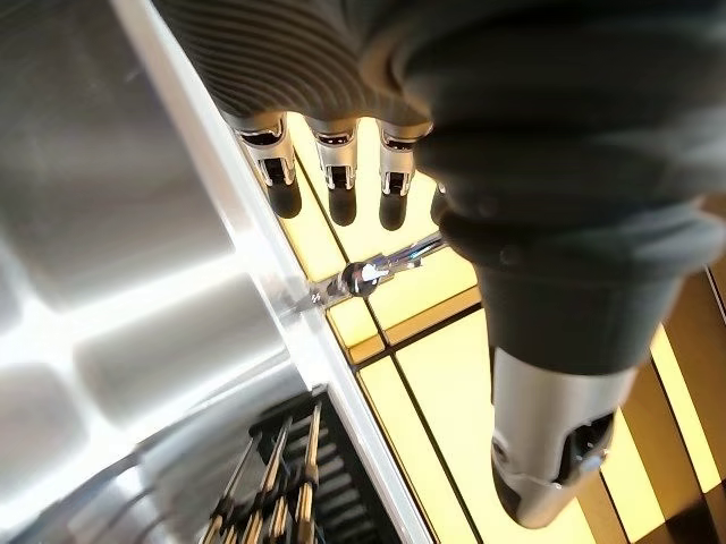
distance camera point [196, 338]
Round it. Relative to the camera, point [196, 338] sits at a depth of 37cm.
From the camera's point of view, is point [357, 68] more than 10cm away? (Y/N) N.
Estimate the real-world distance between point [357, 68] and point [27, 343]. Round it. The segment joining point [357, 68] and point [27, 343] has a length of 40cm.
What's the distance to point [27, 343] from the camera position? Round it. The scene depth at point [27, 343] is 32cm.
